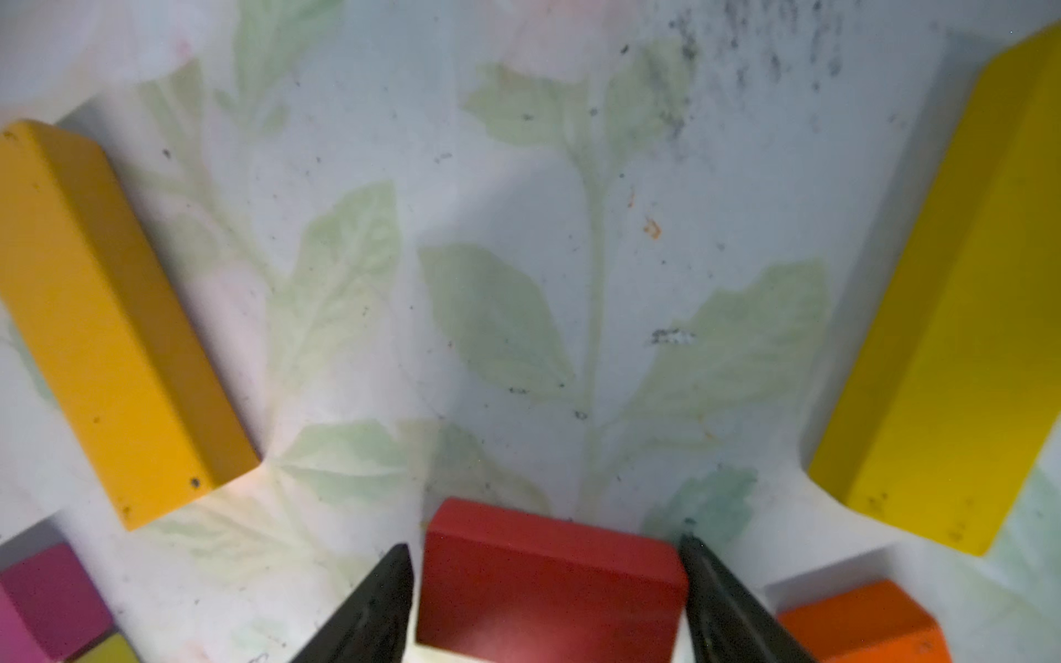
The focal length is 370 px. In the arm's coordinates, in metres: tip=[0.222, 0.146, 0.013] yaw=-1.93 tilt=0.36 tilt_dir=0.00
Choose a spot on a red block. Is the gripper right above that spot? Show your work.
Red block: at (551, 579)
Going straight down, the gripper lands at: (549, 552)
Error right in the picture ≈ 0.002 m
Error up in the picture ≈ 0.003 m
Picture right, in the arm's axes = (cos(yaw), sin(yaw)) = (cos(-1.93), sin(-1.93)) = (-0.352, -0.936)
Picture up, in the arm's axes = (-sin(yaw), cos(yaw)) = (0.936, -0.352)
Move = error right × picture right + error up × picture up = 0.002 × (-0.352, -0.936) + 0.003 × (0.936, -0.352) = (0.002, -0.003) m
Target = tip + move = (0.222, 0.146) + (0.002, -0.003) = (0.224, 0.143) m
Distance to move = √(0.002² + (-0.003)²) = 0.004 m
Lined up (within 0.02 m)? 0.004 < 0.02, so yes
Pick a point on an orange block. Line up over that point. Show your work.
Orange block: at (862, 624)
Going straight down, the gripper lands at: (549, 552)
Error right in the picture ≈ 0.071 m
Error up in the picture ≈ -0.007 m
Picture right, in the arm's axes = (cos(yaw), sin(yaw)) = (cos(-1.93), sin(-1.93)) = (-0.352, -0.936)
Picture up, in the arm's axes = (-sin(yaw), cos(yaw)) = (0.936, -0.352)
Move = error right × picture right + error up × picture up = 0.071 × (-0.352, -0.936) + (-0.007) × (0.936, -0.352) = (-0.032, -0.064) m
Target = tip + move = (0.222, 0.146) + (-0.032, -0.064) = (0.190, 0.082) m
Distance to move = √((-0.032)² + (-0.064)²) = 0.072 m
Lined up already (within 0.02 m)? 0.072 ≥ 0.02, so no
